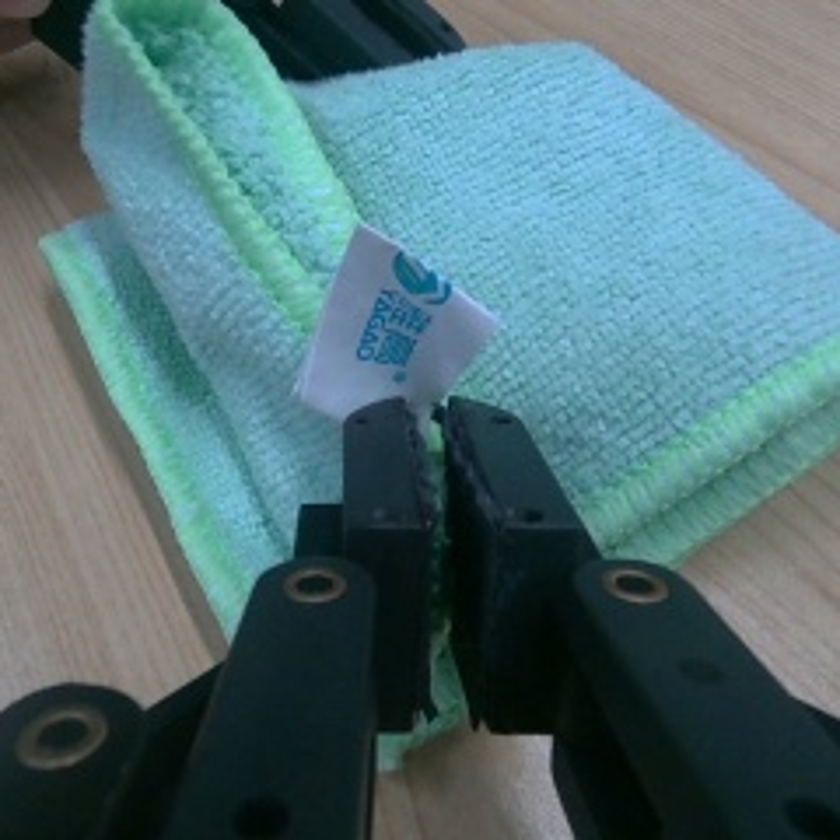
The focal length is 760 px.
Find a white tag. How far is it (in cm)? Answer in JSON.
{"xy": [404, 323], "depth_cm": 8.9}
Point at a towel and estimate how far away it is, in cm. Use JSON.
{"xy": [712, 341], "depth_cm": 10.6}
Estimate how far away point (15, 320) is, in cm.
16.6
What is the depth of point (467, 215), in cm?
11.2
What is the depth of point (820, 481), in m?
0.12
